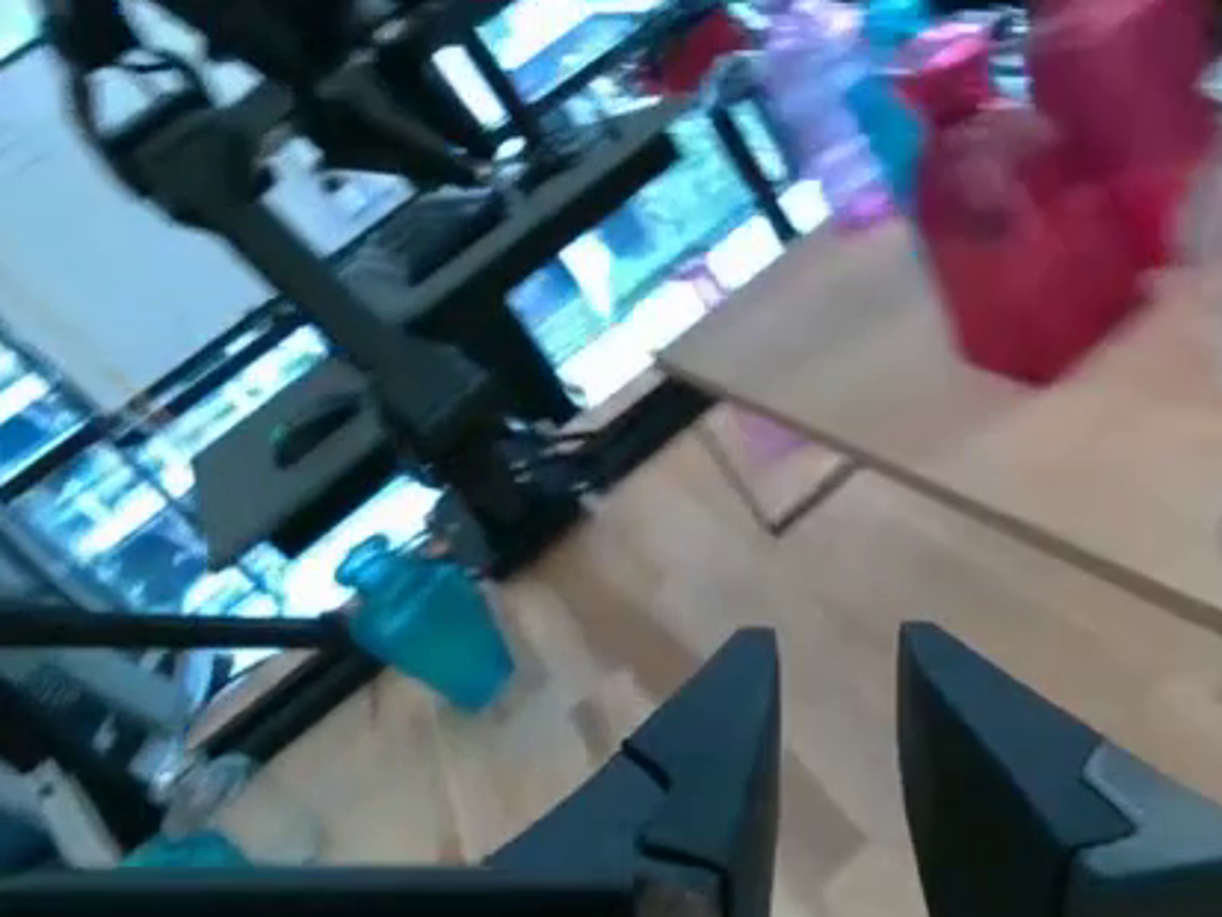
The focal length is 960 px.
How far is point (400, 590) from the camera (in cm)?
60.1
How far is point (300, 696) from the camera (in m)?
0.765
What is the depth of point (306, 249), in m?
0.661
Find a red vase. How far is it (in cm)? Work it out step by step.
Position in the image: (1034, 267)
Opposite edges: (933, 28), (1071, 364)
Apparent size = √((1071 − 933)² + (364 − 28)²) = 363 px
Real size ≈ 11.5 cm
Distance from the camera = focal length × real size / apparent size = 960 × 11.5 / 363 = 30.4 cm
